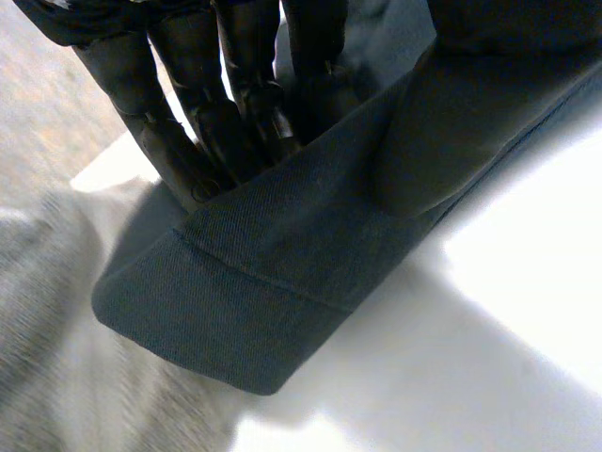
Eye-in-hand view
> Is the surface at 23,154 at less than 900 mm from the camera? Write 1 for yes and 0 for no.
1
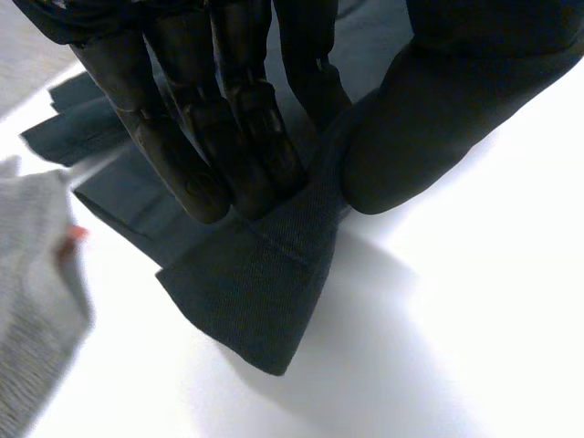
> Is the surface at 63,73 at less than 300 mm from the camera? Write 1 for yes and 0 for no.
0
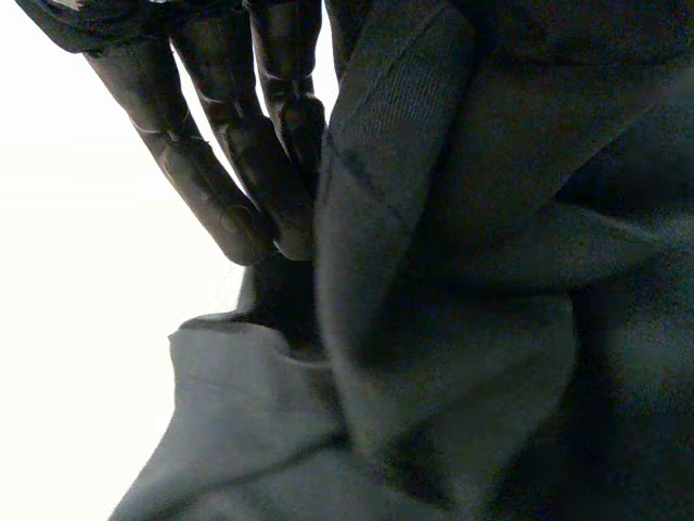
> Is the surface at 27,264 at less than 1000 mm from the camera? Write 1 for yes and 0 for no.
1
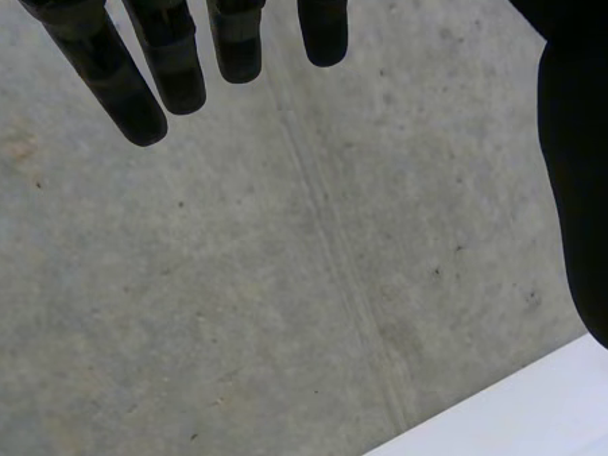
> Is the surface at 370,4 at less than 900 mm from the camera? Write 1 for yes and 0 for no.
1
